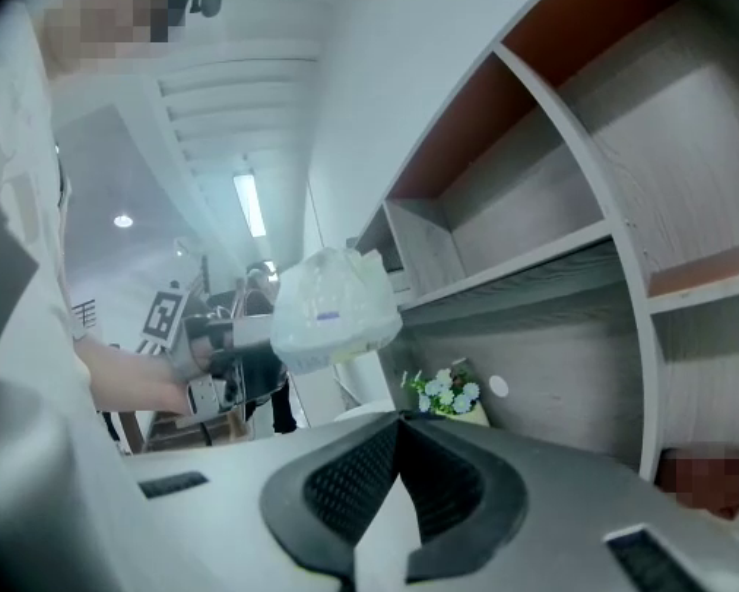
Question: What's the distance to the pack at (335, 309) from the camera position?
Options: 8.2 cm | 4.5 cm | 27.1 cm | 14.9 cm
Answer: 14.9 cm

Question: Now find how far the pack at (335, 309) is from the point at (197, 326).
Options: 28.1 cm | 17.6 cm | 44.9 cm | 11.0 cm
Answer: 17.6 cm

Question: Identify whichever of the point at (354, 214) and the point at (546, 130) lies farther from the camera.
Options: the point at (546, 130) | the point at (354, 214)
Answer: the point at (354, 214)

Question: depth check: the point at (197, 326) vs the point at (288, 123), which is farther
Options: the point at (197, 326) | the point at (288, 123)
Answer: the point at (288, 123)

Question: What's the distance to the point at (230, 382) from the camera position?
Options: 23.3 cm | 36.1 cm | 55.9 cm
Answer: 23.3 cm

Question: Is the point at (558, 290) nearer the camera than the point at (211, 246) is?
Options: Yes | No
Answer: Yes

